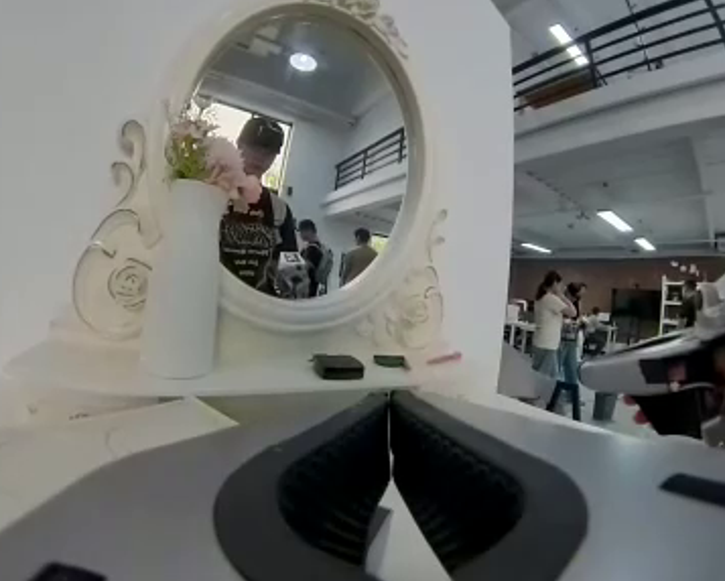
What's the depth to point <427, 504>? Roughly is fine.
about 4 inches
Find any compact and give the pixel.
<338, 366>
